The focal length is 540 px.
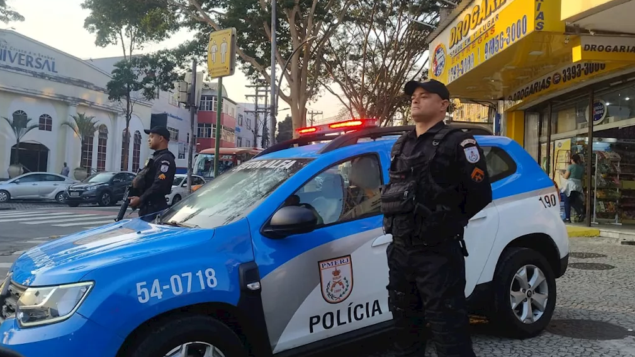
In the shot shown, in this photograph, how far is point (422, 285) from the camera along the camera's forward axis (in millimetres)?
2836

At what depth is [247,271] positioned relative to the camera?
295 centimetres

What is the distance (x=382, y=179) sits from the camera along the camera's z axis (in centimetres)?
373

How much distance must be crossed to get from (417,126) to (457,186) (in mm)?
464

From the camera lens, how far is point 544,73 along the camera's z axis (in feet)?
43.1

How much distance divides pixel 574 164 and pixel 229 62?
8040mm

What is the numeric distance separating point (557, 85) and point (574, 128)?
1.34m

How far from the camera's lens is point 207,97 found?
56.6 m

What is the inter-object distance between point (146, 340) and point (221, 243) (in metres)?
0.64

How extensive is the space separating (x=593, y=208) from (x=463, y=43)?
499cm

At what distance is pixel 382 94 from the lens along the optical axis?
24.6 metres

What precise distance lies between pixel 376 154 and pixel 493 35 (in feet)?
28.0

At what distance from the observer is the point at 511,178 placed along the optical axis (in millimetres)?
4321

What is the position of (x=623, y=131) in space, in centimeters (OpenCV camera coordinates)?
(649, -99, 1157)

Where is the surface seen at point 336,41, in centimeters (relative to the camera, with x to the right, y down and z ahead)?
(88, -643, 2510)

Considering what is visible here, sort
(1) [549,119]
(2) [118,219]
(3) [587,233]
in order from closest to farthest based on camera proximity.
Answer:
(2) [118,219], (3) [587,233], (1) [549,119]

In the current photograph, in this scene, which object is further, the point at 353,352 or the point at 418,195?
the point at 353,352

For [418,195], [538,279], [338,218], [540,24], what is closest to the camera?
[418,195]

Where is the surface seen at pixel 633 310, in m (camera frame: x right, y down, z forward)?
(2.95, 1.23, 5.13)

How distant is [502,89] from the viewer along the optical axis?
15509 millimetres

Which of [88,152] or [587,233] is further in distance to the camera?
[88,152]

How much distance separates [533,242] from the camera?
14.5 ft

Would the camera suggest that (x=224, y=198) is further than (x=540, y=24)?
No
